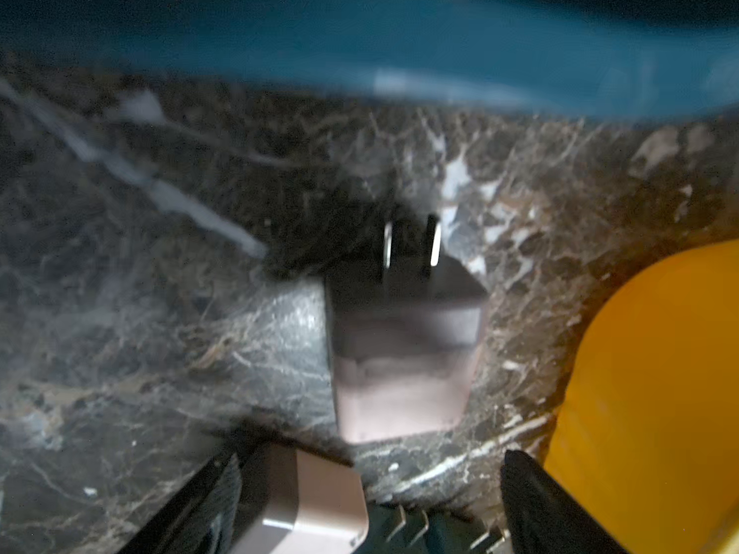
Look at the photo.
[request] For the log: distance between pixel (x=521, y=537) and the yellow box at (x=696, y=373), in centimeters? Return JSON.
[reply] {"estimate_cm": 6.4}
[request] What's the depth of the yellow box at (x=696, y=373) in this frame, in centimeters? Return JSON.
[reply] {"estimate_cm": 9.2}
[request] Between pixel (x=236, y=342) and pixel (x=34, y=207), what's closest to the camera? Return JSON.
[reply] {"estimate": "pixel (x=34, y=207)"}
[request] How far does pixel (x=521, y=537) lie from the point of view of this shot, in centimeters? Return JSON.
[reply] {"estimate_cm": 8.6}
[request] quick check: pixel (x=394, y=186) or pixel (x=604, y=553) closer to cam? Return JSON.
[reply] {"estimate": "pixel (x=604, y=553)"}
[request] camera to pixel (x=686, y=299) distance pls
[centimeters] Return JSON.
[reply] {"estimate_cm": 10.3}
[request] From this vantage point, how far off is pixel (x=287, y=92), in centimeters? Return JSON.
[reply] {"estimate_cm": 7.7}
